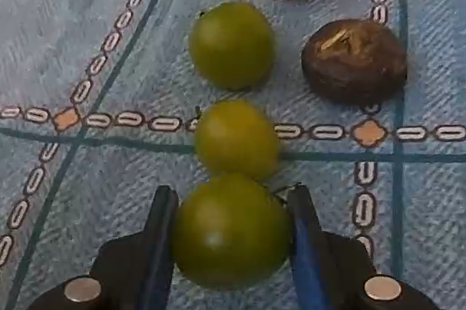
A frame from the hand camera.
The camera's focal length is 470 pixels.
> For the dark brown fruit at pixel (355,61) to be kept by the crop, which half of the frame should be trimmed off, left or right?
left
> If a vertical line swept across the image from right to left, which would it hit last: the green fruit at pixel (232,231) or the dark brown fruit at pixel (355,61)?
the green fruit
